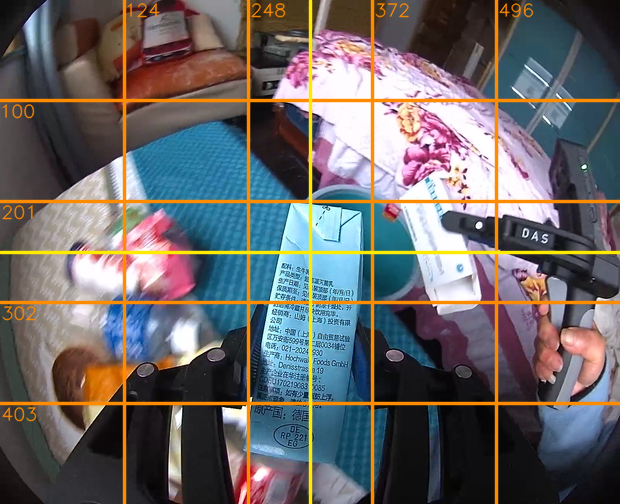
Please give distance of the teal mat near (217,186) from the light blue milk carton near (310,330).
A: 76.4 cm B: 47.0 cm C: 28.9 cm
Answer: C
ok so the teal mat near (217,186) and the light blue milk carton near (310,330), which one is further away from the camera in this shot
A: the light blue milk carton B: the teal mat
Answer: B
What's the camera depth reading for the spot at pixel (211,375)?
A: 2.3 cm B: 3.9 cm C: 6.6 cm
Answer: C
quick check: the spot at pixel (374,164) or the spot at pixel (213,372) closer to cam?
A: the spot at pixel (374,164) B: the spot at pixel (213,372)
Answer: B
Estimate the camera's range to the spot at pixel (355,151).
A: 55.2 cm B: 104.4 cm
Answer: A
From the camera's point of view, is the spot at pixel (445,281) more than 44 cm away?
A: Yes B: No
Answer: B
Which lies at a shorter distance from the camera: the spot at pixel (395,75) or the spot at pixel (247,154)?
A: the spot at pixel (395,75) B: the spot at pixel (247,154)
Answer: B
